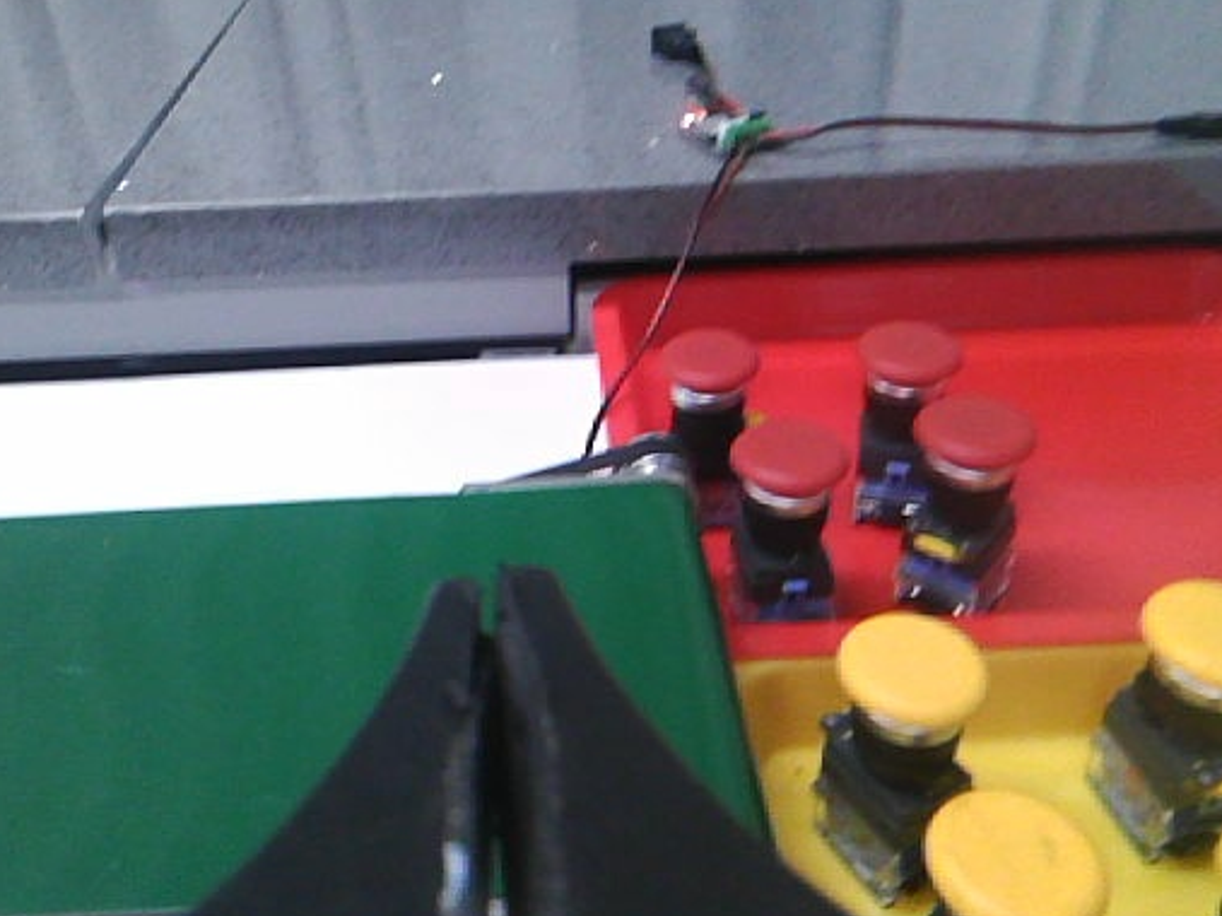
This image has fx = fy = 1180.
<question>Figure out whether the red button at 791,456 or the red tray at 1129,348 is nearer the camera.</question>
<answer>The closer one is the red button.</answer>
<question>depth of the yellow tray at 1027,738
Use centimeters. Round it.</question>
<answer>I'd say 39 cm.</answer>
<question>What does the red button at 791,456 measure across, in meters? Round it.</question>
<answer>Around 0.04 m, I'd say.</answer>
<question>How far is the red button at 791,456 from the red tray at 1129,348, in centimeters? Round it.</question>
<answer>Approximately 28 cm.</answer>
